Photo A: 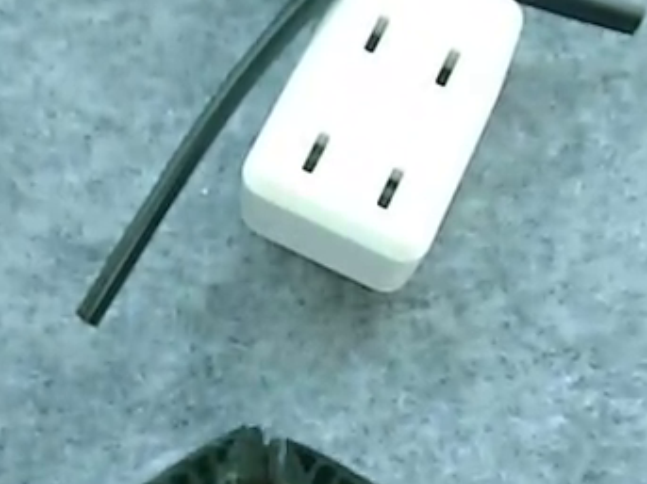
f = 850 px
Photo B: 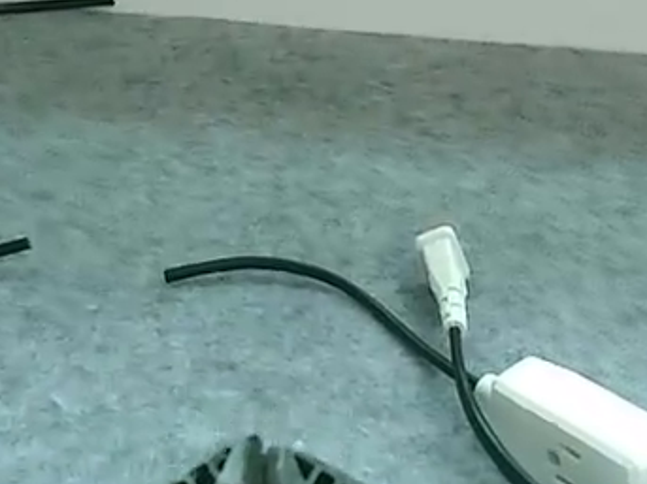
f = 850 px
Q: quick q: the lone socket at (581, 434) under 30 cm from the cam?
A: yes
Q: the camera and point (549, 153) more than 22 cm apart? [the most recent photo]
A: yes
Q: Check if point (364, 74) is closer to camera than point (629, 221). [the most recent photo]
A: no
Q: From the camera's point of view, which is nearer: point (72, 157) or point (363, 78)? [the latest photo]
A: Point (72, 157) is the nearer one.
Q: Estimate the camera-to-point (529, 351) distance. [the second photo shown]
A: Maybe 27.0 cm.
